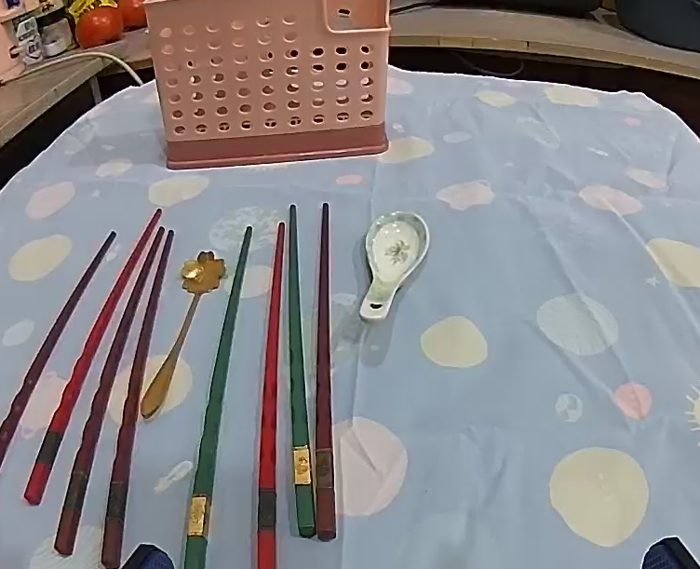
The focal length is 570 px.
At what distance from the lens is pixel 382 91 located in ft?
1.465

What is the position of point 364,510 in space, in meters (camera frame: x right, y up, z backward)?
(0.005, -0.089, -0.217)

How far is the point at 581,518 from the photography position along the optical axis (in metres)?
0.205

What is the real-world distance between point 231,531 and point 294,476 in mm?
36

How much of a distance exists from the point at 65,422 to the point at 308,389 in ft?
0.415

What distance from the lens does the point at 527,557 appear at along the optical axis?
19.3 centimetres

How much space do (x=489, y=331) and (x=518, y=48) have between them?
1.808 feet

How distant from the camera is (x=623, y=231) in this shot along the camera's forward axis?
0.362 m

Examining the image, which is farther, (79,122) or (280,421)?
(79,122)

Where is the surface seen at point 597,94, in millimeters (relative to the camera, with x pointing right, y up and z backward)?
(274, 229, -598)

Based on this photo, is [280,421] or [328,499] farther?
[280,421]

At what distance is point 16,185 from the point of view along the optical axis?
18.95 inches

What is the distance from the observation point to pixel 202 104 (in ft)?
1.428

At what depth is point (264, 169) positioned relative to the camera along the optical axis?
44.9cm

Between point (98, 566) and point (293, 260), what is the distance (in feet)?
0.673

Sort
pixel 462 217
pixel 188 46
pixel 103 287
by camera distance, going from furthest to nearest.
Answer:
pixel 188 46
pixel 462 217
pixel 103 287

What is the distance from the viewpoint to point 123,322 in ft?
1.024

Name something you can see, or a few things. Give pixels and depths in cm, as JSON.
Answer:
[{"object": "pink perforated utensil holder", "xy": [273, 72], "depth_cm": 42.0}, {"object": "white ceramic spoon", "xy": [394, 263], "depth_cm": 33.9}, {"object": "gold spoon", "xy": [172, 351], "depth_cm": 29.6}]
